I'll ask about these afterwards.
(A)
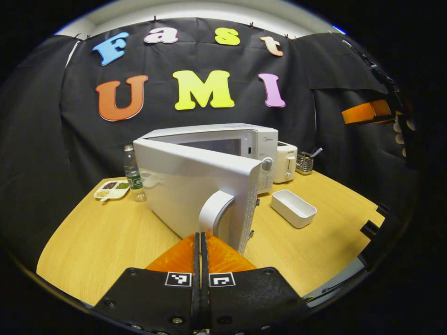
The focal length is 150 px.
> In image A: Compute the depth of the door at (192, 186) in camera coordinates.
Roughly 0.189 metres.
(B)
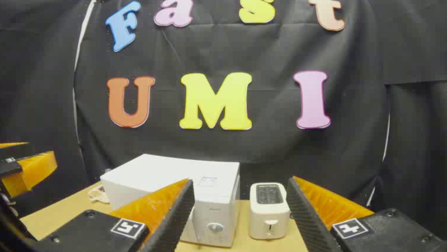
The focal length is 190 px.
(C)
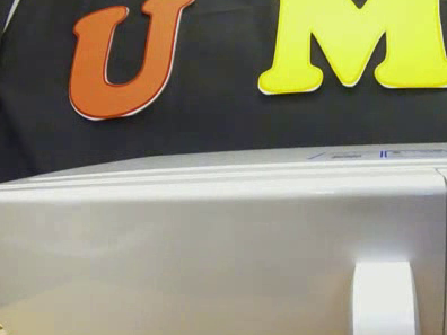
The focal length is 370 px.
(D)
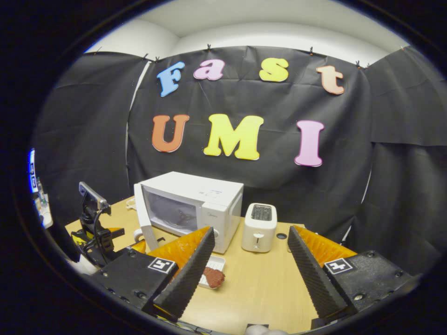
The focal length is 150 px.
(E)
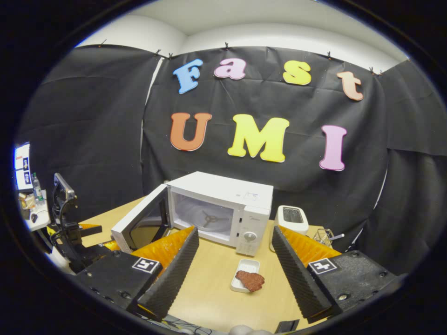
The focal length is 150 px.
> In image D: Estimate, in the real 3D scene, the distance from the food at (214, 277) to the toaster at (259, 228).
Roughly 0.261 metres.
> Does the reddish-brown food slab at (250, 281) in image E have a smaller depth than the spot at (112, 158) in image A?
Yep.
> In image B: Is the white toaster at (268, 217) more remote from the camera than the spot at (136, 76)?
Nope.
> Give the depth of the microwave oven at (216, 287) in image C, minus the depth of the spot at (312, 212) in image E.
-0.663 metres.
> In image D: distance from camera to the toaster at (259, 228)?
Roughly 0.487 metres.
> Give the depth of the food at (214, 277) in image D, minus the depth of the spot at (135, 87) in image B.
-0.633 metres.
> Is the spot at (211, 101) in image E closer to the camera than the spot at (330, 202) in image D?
Nope.
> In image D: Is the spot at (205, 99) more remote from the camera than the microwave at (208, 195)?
Yep.
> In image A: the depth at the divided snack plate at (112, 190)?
Roughly 0.471 metres.
